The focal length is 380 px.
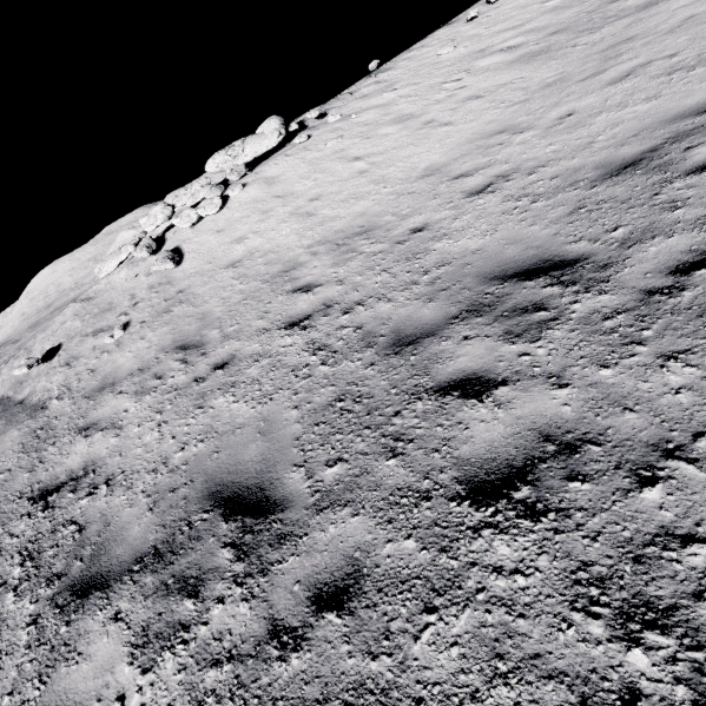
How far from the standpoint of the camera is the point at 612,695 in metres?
1.71

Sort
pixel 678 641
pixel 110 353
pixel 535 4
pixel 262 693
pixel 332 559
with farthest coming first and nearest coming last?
pixel 535 4 → pixel 110 353 → pixel 332 559 → pixel 262 693 → pixel 678 641

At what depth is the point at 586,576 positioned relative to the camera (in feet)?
6.79

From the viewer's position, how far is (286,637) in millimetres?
2531

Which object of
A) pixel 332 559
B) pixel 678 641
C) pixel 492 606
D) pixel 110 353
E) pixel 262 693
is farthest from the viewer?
pixel 110 353

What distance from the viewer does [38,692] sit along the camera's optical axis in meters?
3.08

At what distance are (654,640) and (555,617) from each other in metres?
0.41

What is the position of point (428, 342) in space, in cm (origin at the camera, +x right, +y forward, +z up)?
(87, 434, 13)

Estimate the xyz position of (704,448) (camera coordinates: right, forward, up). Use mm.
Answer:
(2138, 2286, -577)

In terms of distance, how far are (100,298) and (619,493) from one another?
12806 mm

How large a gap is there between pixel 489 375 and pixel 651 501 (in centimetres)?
155

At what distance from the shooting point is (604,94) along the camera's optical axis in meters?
7.36

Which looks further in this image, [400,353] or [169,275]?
[169,275]

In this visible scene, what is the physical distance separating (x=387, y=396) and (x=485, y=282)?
6.84 feet

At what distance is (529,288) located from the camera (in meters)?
4.26

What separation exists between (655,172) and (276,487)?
5987mm

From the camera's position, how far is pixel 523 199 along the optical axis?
595cm

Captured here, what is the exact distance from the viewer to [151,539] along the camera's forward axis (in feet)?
12.6

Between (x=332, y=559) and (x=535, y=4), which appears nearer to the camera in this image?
(x=332, y=559)

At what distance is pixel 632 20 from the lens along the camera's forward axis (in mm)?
9767

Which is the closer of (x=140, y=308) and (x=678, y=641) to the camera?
(x=678, y=641)

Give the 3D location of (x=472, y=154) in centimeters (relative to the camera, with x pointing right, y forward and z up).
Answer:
(266, 828, 443)

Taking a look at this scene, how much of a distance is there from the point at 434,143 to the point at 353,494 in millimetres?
9513
